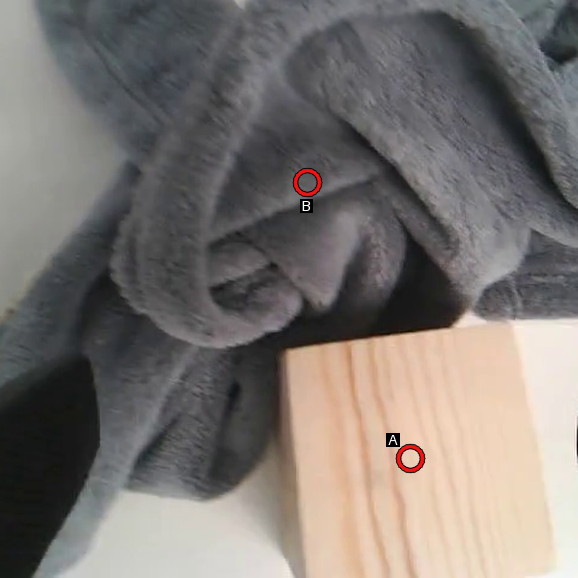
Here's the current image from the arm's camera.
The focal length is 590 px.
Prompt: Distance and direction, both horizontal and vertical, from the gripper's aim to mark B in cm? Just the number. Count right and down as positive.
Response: (-1, -3)

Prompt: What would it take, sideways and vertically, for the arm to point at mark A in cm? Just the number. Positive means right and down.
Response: (2, 5)

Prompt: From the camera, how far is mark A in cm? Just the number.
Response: 18

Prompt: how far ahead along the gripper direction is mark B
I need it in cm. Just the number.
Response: 8

